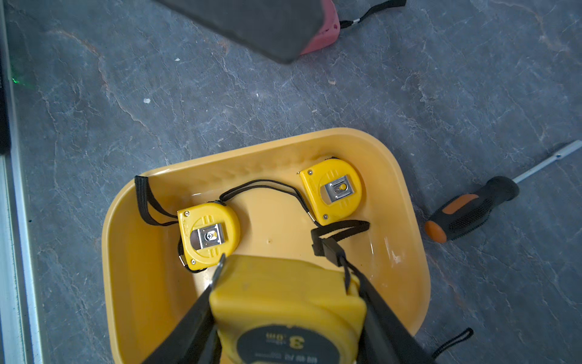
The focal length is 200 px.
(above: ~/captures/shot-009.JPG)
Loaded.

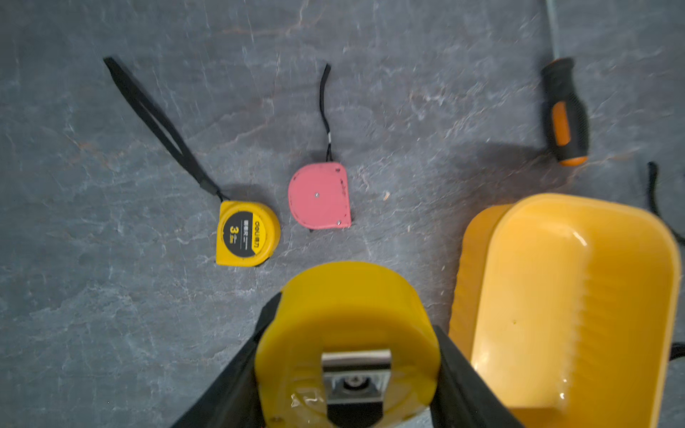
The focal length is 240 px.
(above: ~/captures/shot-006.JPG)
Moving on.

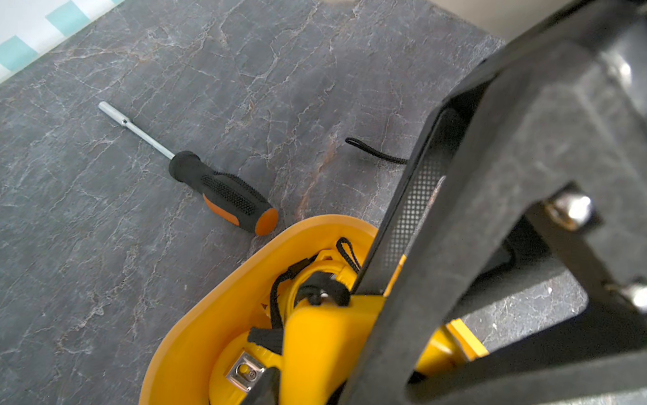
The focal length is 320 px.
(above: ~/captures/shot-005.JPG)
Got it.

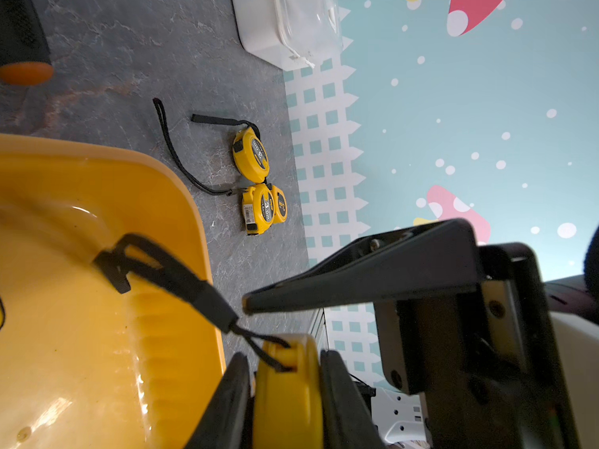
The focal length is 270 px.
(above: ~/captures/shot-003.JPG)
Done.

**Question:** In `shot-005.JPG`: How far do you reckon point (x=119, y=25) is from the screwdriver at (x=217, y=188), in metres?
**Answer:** 0.229

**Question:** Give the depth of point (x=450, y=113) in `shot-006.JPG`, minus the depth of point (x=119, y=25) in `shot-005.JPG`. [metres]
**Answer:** -0.118

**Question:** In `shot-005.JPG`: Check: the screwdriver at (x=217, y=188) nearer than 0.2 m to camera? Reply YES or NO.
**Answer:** NO

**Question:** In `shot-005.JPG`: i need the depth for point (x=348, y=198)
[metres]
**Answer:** 0.271

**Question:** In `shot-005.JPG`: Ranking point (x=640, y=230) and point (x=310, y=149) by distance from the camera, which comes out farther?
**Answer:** point (x=310, y=149)

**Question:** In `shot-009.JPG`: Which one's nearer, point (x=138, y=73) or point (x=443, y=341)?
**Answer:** point (x=443, y=341)

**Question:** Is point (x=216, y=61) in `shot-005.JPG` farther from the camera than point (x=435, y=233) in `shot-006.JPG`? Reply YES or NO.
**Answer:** YES

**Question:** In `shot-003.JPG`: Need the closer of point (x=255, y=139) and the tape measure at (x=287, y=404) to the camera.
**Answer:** tape measure at (x=287, y=404)

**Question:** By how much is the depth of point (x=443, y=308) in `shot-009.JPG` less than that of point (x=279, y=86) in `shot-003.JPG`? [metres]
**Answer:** 0.353

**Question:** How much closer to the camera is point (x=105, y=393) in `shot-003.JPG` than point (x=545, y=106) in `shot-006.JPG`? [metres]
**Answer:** 0.090

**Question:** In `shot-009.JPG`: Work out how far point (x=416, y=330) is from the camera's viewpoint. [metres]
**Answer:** 0.154

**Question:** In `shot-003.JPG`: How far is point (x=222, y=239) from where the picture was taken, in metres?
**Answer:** 0.313

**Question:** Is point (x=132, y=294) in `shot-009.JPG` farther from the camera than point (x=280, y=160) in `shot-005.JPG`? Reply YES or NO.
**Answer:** NO

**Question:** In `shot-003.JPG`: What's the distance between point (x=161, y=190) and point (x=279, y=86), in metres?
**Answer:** 0.487

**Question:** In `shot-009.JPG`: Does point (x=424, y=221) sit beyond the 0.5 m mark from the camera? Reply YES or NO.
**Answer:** NO

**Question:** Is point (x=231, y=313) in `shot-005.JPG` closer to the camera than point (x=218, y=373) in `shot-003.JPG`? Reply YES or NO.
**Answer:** NO

